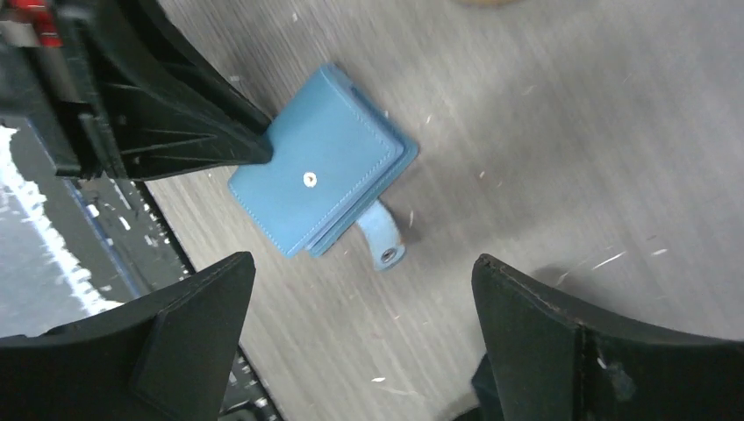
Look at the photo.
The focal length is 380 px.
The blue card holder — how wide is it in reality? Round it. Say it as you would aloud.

eleven centimetres

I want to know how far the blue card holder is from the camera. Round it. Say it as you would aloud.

twenty-two centimetres

